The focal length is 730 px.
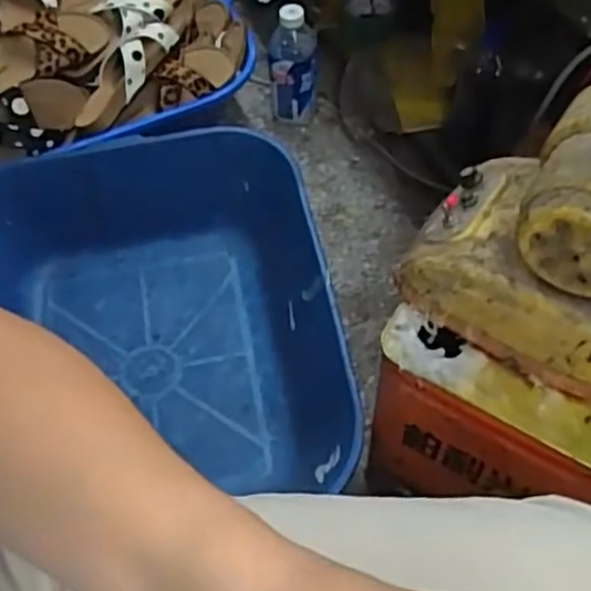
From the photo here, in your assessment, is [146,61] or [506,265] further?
[146,61]

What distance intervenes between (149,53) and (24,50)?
0.191 m

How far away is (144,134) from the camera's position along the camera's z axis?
1091mm

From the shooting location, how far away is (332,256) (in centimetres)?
118.3

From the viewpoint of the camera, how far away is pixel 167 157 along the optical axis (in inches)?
43.21

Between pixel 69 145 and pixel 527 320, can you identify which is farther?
pixel 69 145

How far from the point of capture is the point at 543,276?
0.594 metres

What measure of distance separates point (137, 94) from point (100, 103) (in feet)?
0.205

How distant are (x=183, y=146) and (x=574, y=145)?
2.167ft

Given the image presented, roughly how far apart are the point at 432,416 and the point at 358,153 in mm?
700

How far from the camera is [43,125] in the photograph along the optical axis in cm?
111.9

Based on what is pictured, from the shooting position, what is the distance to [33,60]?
3.601 feet

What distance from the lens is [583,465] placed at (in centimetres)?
62.5

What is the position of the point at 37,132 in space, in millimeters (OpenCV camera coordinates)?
(-392, -249, 1078)

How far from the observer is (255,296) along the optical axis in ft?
3.714

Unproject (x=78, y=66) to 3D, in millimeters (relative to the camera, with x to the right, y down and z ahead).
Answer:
(-347, -365, 1126)

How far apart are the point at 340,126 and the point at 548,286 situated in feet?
2.598

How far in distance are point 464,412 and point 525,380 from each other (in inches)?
2.38

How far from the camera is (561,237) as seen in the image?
55.0cm

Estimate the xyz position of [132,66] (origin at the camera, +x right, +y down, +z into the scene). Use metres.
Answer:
(-0.257, -0.361, 1.116)
